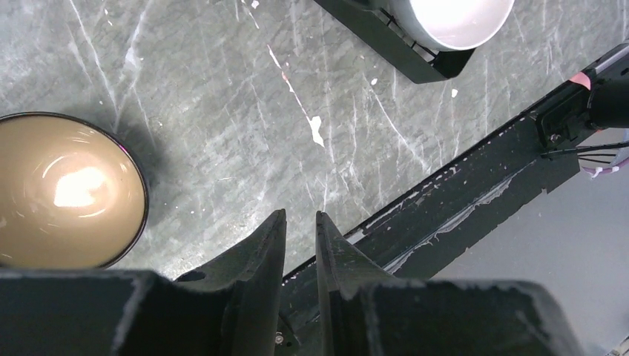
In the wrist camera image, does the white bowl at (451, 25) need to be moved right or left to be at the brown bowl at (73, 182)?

left

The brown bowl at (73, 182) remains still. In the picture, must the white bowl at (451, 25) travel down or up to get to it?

down

